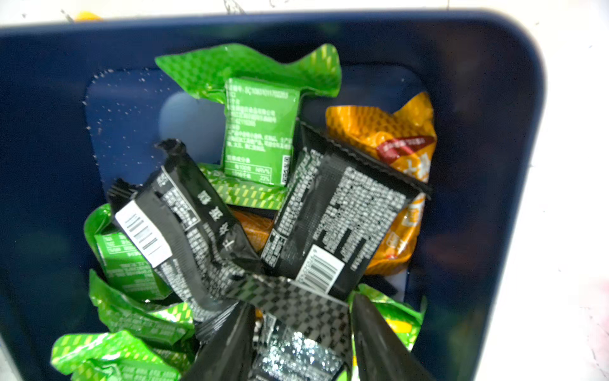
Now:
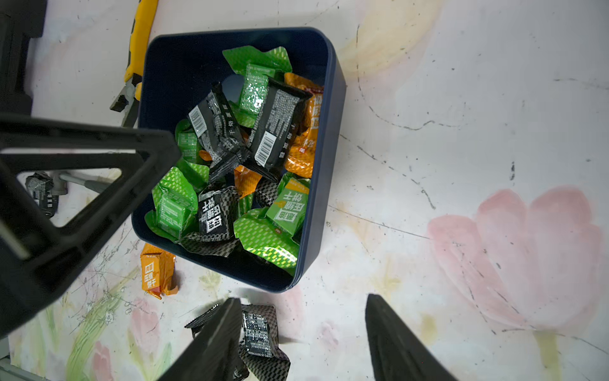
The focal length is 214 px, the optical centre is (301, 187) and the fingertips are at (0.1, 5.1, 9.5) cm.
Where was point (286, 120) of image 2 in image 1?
[371, 239]
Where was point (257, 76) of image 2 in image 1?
[256, 107]
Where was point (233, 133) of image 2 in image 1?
[232, 243]
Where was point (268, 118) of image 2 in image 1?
[320, 221]
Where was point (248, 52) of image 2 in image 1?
[228, 56]
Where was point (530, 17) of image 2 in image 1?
out of view
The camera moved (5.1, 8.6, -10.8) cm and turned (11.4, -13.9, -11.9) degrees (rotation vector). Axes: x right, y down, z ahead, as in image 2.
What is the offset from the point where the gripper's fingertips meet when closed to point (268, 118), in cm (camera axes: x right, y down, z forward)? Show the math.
Match in image 1: (320, 221)
Lens distortion: small
Corrected for the turn = (320, 221) rotated by (-11.4, 13.9, 11.9) degrees = (364, 279)
Disparity in y = 279 − 118 = 161 px
Pixels from centre = 279 − 187 = 92 px
Depth = (focal length × move down − pixels from centre × move ahead) / disparity = (214 × 8.6 − 92 × (-10.8)) / 161 = (1840.4 − (-993.6)) / 161 = 2834 / 161 = 17.6 cm
Right of the camera ≈ -2.7 cm
Down from the camera ≈ -5.3 cm
From the fingertips = (right, down, depth) − fingertips = (-2.7, -5.3, 17.6) − (0.1, 5.1, 9.5) = (-2.8, -10.4, 8.1) cm
Between the fingers? no
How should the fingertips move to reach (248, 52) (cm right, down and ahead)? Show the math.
Match in image 1: (228, 56)
Lens distortion: small
Corrected for the turn = (228, 56) rotated by (-11.4, 13.9, 11.9) degrees = (307, 107)
Disparity in x = 307 − 248 = 59 px
Pixels from centre = 307 − 301 = 6 px
Depth = (focal length × move right − pixels from centre × move ahead) / disparity = (214 × 5.1 − 6 × (-10.8)) / 59 = (1091.4 − (-64.8)) / 59 = 1156.2 / 59 = 19.6 cm
Right of the camera ≈ -4.8 cm
Down from the camera ≈ -11.6 cm
From the fingertips = (right, down, depth) − fingertips = (-4.8, -11.6, 19.6) − (0.1, 5.1, 9.5) = (-4.9, -16.7, 10.1) cm
Between the fingers? no
